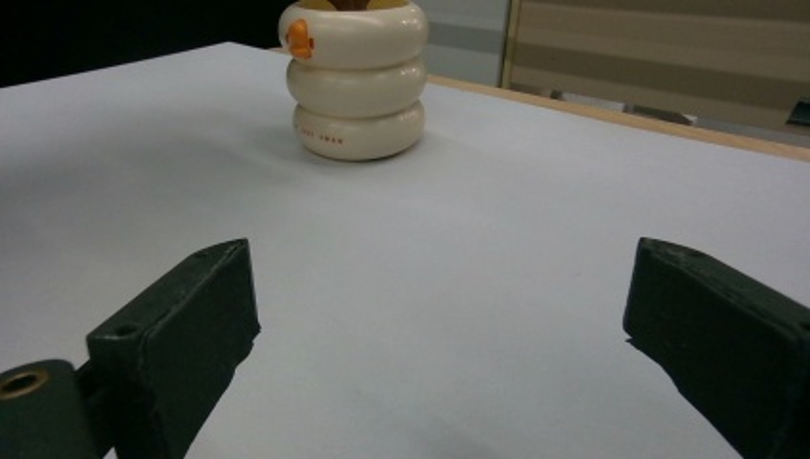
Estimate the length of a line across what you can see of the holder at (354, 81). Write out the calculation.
Physical size ≈ 9.5 cm
Edges: (287, 80), (425, 80)
Apparent size = 425 - 287 = 138 px
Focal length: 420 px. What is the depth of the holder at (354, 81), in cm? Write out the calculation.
Distance = focal length × physical size / apparent size = 420 × 9.5 / 138 = 28.9 cm
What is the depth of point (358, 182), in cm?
28.2
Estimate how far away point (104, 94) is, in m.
0.43
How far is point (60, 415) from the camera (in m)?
0.05
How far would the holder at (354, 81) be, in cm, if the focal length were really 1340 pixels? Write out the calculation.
Distance = focal length × physical size / apparent size = 1340 × 9.5 / 138 = 92.2 cm
